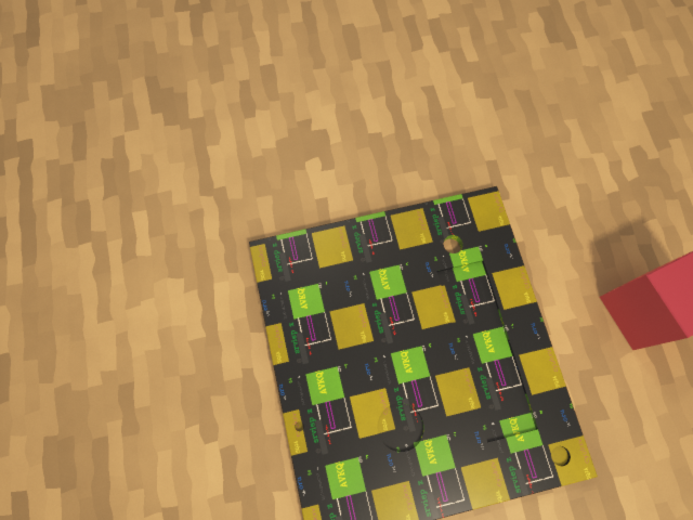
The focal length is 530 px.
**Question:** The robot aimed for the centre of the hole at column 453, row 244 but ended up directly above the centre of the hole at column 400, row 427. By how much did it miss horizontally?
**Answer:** 13 cm

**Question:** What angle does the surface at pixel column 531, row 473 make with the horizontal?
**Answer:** 0 deg

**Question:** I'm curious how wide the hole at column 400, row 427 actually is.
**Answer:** 3 cm

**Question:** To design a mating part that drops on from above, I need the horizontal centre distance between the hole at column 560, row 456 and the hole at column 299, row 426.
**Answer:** 16 cm

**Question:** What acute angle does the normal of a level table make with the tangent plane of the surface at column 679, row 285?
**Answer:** 90 deg

